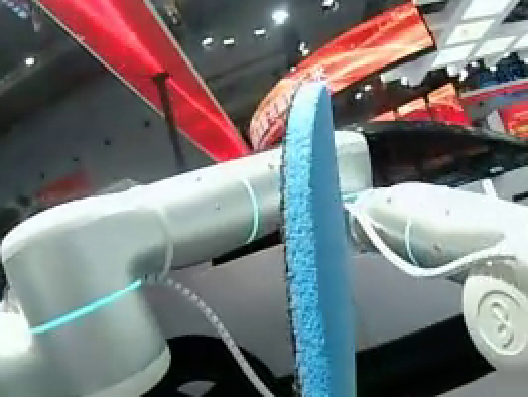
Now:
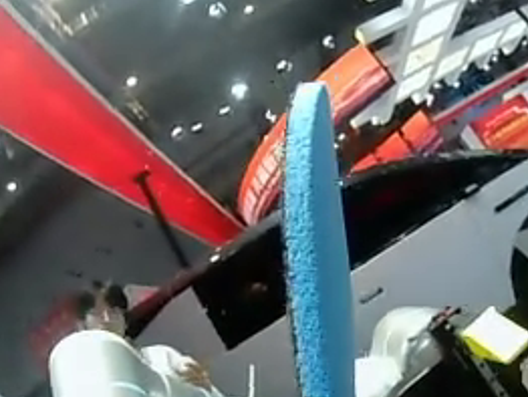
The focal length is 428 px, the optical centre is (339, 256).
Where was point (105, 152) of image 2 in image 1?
[130, 47]
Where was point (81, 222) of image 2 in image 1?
[91, 109]
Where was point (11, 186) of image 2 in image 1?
[29, 61]
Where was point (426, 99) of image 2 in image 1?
[460, 74]
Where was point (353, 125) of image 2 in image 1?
[382, 79]
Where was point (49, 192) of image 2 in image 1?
[66, 74]
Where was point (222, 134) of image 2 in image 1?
[252, 54]
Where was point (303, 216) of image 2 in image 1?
moved
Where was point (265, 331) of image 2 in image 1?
[252, 259]
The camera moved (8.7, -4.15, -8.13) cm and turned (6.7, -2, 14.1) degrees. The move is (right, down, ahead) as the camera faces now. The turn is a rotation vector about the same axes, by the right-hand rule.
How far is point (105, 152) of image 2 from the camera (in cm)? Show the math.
Match in image 1: (130, 47)
Lens distortion: too large to triangulate
Estimated depth: about 556.9 cm
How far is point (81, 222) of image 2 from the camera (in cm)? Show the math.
Match in image 1: (91, 109)
Lens distortion: too large to triangulate
Estimated depth: about 609.2 cm
